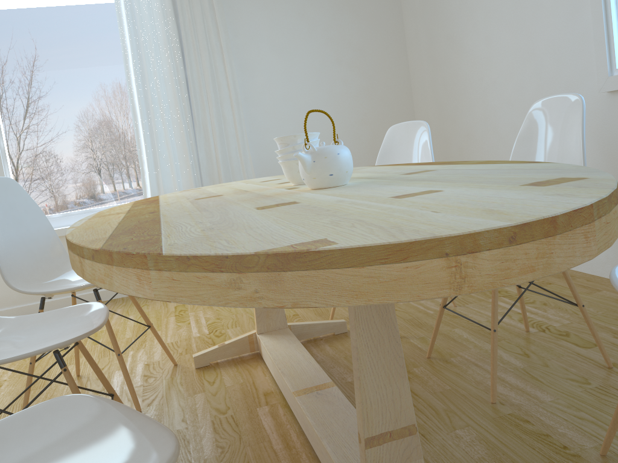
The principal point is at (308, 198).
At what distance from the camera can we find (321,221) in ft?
2.62

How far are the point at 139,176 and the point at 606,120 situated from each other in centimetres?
291

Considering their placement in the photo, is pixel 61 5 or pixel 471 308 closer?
pixel 471 308

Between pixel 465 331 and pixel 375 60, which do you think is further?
pixel 375 60

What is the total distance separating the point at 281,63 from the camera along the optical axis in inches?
155

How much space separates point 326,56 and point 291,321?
2.18m

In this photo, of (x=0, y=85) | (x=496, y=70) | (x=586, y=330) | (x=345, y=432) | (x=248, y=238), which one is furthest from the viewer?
(x=0, y=85)

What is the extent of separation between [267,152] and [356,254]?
3409 mm

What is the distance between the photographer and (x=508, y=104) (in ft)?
10.3

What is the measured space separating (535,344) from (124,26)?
3133mm

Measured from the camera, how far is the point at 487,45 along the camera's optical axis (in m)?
3.23

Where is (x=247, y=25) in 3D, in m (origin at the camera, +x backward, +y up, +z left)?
(-3.86, 1.25, 0.45)

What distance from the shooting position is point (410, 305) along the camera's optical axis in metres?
2.63

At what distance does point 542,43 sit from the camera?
2793mm

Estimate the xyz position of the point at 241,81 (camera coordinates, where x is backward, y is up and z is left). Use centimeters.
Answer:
(-386, 85, 49)

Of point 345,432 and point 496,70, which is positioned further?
point 496,70

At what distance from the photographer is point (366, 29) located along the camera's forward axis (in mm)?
4105

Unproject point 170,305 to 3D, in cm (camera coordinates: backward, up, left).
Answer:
(-331, -67, 86)

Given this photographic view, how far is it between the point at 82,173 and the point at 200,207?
2.66 m

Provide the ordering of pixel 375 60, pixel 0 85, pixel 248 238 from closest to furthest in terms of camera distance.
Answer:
pixel 248 238
pixel 0 85
pixel 375 60

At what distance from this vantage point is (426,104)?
13.3 ft

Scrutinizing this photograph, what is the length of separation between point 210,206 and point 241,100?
2624 millimetres

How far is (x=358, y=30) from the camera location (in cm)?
409
